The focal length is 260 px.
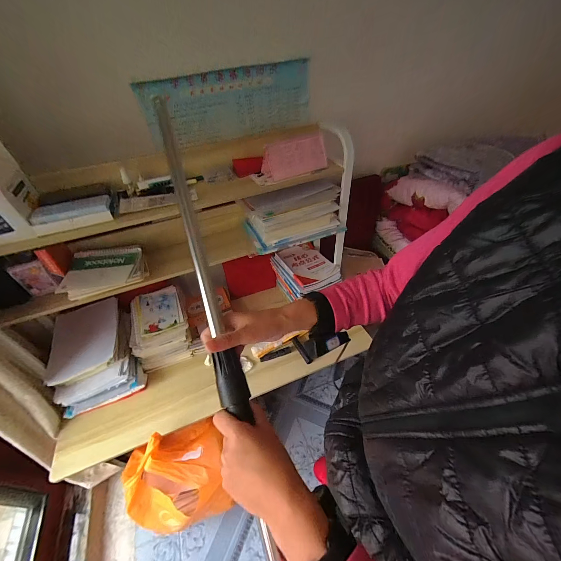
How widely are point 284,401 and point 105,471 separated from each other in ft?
2.754

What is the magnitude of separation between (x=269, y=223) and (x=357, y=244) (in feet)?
2.571

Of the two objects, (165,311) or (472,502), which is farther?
(165,311)

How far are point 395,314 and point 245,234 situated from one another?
0.733 metres

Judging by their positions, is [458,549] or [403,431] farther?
[403,431]

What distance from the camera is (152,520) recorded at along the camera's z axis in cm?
85.8

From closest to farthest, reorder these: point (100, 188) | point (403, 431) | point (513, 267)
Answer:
1. point (513, 267)
2. point (403, 431)
3. point (100, 188)

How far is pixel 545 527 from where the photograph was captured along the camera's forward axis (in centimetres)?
13.3

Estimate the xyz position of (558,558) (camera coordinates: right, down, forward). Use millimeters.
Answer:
(138, 138, 127)

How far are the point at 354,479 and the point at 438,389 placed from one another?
0.802 ft

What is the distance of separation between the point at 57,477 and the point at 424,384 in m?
1.167

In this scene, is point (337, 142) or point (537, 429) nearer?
point (537, 429)

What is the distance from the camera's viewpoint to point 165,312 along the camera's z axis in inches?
39.71

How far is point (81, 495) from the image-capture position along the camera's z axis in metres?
1.108

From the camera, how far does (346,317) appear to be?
0.411m

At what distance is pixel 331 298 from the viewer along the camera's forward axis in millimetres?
404

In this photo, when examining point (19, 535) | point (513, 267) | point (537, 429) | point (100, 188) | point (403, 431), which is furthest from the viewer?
point (19, 535)

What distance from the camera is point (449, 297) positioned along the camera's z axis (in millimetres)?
219

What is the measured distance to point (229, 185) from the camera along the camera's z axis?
0.834 metres

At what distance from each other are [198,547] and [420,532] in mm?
1256

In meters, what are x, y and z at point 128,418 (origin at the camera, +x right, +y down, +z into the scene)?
(-0.544, 0.496, 0.922)

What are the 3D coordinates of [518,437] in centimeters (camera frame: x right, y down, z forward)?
(14.7, 9.7, 15.8)

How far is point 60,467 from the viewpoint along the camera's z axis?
2.738 ft
